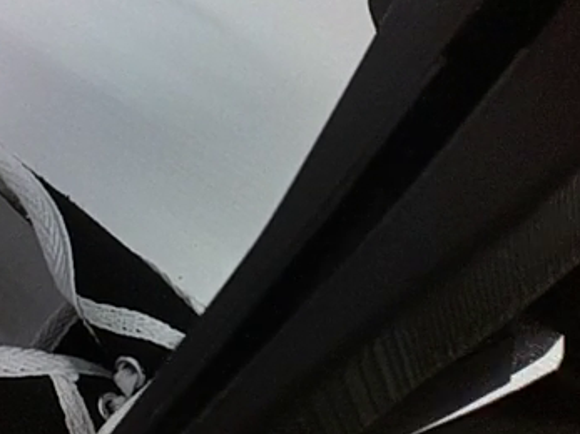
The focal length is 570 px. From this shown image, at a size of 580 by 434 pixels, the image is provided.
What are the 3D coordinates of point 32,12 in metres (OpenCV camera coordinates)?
(-0.114, -0.090, 0.224)

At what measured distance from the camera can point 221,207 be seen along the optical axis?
0.780 feet

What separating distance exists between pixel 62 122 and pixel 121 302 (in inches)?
4.40

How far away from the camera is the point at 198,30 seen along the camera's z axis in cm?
26.9

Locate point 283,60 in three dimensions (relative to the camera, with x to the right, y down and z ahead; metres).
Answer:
(-0.003, -0.082, 0.292)

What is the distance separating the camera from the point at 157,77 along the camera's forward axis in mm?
246

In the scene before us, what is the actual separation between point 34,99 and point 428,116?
184 millimetres

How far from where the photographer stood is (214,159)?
9.65 inches

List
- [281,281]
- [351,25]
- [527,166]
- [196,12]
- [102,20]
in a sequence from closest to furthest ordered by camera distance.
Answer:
1. [527,166]
2. [281,281]
3. [102,20]
4. [196,12]
5. [351,25]

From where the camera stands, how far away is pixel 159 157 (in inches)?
9.08

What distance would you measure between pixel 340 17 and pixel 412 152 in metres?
0.280

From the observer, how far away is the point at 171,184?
0.751ft

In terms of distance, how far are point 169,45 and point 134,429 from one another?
0.214m

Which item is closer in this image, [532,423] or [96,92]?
[532,423]

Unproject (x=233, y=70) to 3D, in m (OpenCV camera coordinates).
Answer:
(-0.027, -0.071, 0.270)

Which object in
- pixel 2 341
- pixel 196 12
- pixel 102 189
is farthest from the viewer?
pixel 196 12

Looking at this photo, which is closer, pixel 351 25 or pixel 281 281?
pixel 281 281

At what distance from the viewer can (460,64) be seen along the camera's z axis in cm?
7.5

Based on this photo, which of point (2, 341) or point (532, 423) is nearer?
point (532, 423)

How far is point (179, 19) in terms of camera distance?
26.6cm

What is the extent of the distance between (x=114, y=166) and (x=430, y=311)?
189 mm

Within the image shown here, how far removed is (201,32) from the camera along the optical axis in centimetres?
26.9
